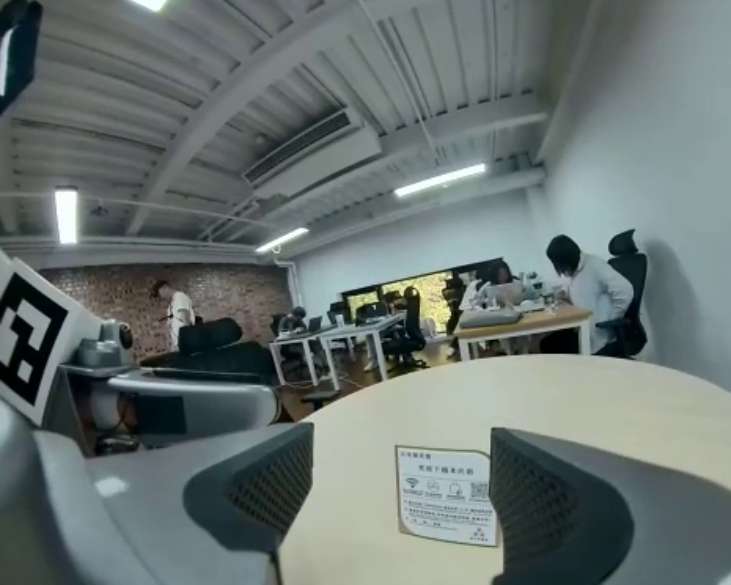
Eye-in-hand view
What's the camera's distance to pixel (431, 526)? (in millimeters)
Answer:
Its depth is about 187 mm.
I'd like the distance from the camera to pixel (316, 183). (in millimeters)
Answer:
It's 3027 mm away.
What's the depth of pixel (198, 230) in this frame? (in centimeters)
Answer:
Depth: 373.4 cm.
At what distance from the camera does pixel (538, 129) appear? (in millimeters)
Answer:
About 2180 mm from the camera.
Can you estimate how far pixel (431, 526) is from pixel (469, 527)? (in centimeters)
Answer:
Best guess: 4.3 cm.
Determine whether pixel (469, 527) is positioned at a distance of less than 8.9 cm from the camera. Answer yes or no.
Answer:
No.
